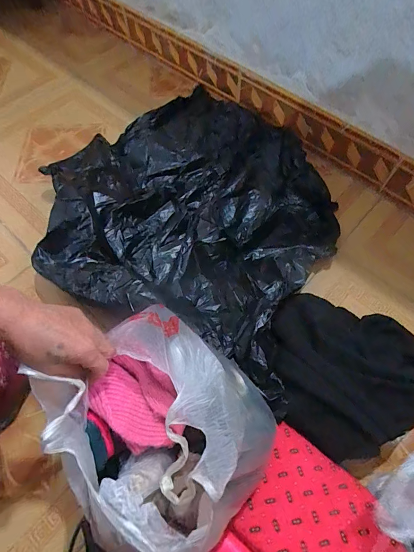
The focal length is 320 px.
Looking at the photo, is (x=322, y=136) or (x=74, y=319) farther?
(x=322, y=136)

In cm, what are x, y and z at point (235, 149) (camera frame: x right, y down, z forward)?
(7.6, -34.1, 85.8)

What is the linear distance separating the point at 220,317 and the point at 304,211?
0.30 m

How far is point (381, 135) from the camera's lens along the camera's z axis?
753 millimetres

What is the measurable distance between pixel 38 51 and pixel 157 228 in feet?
2.23

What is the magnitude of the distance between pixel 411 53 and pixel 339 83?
165mm

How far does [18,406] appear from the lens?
0.55 meters

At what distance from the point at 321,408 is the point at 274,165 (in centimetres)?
57.4

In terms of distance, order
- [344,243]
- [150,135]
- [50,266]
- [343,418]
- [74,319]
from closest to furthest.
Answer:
1. [74,319]
2. [343,418]
3. [50,266]
4. [344,243]
5. [150,135]

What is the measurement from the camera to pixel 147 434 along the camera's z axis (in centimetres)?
35.7

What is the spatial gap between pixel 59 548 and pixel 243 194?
0.76 m

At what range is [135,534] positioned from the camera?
0.28m

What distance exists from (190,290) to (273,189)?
32.8cm

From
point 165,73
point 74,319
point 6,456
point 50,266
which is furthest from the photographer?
point 165,73

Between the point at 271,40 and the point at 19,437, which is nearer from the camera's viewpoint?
the point at 19,437

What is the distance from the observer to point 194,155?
85.3cm

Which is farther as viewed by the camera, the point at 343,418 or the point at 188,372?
the point at 343,418

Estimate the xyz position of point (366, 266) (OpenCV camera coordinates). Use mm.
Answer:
(366, -22, 730)

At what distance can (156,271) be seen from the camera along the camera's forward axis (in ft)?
2.36

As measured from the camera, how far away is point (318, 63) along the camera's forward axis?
0.76 metres

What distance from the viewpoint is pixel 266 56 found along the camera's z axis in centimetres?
82.7

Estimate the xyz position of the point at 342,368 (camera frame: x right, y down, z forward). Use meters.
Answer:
(0.215, 0.147, 0.502)

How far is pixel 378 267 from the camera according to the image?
72.9 cm
